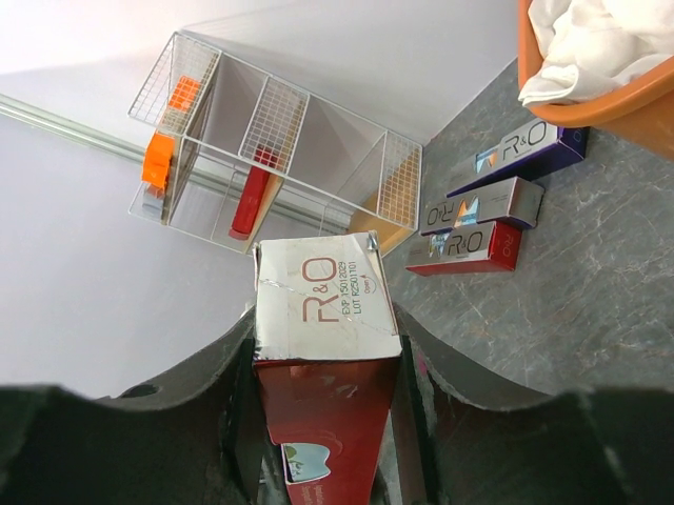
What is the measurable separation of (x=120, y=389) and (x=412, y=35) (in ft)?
2.656

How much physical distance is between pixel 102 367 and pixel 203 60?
60.0 centimetres

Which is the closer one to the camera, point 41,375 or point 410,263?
point 410,263

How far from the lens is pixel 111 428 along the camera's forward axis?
0.045 meters

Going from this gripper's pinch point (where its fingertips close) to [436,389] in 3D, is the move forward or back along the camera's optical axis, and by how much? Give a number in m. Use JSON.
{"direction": "back", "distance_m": 0.073}

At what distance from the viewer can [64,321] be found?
794 mm

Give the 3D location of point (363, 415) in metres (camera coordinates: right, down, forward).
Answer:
(0.009, 0.049, 0.125)

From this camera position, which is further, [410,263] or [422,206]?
[422,206]

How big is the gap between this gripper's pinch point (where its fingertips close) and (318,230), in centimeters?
91.9

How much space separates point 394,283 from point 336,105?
0.338m

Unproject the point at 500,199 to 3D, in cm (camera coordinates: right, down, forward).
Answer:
(18.9, -6.2, 46.9)

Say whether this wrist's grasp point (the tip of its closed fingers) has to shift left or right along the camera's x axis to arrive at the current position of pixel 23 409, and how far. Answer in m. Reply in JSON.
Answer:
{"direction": "left", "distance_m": 0.024}

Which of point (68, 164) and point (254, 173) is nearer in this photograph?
point (254, 173)

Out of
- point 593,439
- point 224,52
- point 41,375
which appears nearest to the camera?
point 593,439

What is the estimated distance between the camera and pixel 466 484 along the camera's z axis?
0.214ft

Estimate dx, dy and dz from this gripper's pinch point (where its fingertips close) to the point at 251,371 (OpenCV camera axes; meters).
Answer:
(-0.019, 0.009, -0.046)

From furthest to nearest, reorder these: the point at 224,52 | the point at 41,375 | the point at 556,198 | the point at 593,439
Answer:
the point at 41,375 → the point at 224,52 → the point at 556,198 → the point at 593,439

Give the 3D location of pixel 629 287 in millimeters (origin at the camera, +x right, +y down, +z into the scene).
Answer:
(244, 29, 338)

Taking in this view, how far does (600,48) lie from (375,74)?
0.473 metres

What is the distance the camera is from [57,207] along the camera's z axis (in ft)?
2.815

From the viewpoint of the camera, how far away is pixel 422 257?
23.14 inches

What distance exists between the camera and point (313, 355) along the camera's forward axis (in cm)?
10.6

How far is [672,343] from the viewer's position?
0.297 m

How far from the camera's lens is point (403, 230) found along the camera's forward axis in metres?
0.732

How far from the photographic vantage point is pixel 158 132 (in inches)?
24.97

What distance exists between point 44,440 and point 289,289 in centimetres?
8.5
